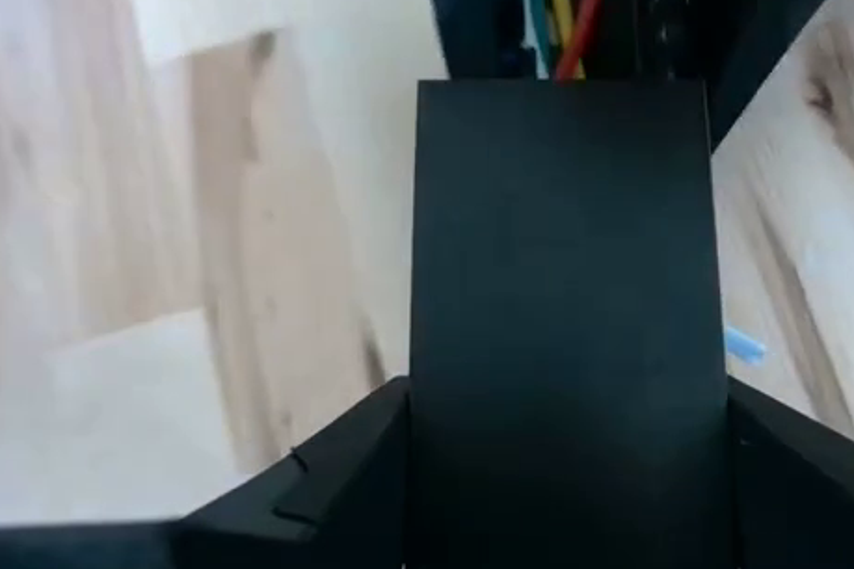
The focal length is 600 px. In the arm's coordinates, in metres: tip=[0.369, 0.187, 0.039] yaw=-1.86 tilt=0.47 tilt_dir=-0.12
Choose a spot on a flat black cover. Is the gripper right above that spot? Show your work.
Flat black cover: at (564, 322)
Where the gripper would land: (575, 401)
Offset right in the image ≈ -0.002 m
Offset up in the image ≈ 0.013 m
Image right, in the arm's axes = (cos(yaw), sin(yaw)) = (cos(-1.86), sin(-1.86)) = (-0.285, -0.958)
Image up, in the arm's axes = (-sin(yaw), cos(yaw)) = (0.958, -0.285)
Move = offset right × image right + offset up × image up = -0.002 × (-0.285, -0.958) + 0.013 × (0.958, -0.285) = (0.013, -0.002) m
Goal = tip + move = (0.369, 0.187) + (0.013, -0.002) = (0.382, 0.185) m
Length of the move = √(0.013² + (-0.002)²) = 0.013 m
Lined up (within 0.02 m)? 0.013 < 0.02, so yes
